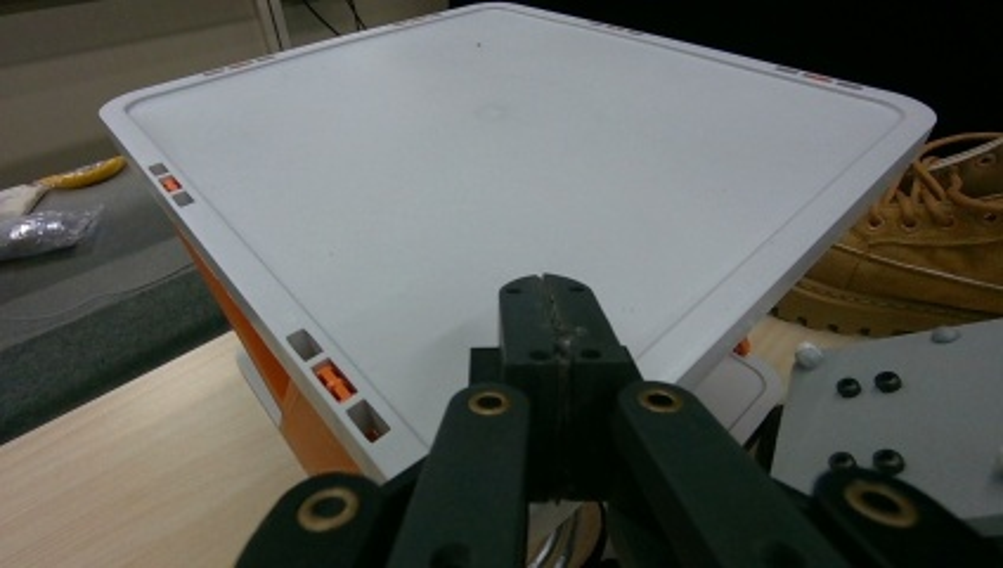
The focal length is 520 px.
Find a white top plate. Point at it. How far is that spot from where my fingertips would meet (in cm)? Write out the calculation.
Where the fingertips would meet: at (545, 318), depth: about 11.4 cm
White top plate: at (497, 166), depth: about 17.6 cm
Forward = object depth - fingertip depth = 17.6 - 11.4 = 6.2 cm
Right of the fingertips: about -1.1 cm
Down from the fingertips: about -4.8 cm
Distance = sqrt(forward^2 + right^2 + down^2) = sqrt(6.2^2 + (-1.1)^2 + (-4.8)^2) = 7.9 cm
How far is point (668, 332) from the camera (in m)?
0.104
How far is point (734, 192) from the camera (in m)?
0.160
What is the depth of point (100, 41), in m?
1.106
